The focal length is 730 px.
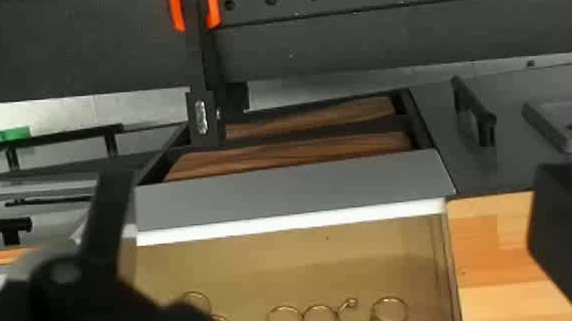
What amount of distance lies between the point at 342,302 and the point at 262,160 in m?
0.24

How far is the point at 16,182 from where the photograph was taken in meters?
1.04

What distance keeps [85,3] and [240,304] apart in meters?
0.39

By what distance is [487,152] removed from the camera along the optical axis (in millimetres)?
782

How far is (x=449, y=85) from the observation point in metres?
1.17

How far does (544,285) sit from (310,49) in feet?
1.03

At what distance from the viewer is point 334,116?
3.616 ft

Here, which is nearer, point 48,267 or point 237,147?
point 48,267

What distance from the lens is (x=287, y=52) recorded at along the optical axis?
0.48m

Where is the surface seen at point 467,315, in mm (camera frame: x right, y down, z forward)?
(156, 134, 662)

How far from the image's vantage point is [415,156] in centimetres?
79.2

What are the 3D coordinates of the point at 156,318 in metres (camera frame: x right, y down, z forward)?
(-0.017, 0.020, 0.095)

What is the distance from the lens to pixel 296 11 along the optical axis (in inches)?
18.55

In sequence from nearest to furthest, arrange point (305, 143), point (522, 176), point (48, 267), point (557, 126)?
point (48, 267) → point (522, 176) → point (557, 126) → point (305, 143)

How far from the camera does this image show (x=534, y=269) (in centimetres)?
64.3

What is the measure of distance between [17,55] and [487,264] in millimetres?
421

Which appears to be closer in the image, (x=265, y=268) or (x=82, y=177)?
(x=265, y=268)

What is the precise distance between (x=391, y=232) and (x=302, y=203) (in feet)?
0.31

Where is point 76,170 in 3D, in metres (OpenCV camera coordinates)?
(-0.306, 0.015, 1.049)

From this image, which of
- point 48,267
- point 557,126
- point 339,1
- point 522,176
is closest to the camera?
point 48,267

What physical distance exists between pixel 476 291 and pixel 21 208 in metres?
0.55

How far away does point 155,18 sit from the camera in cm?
48.6
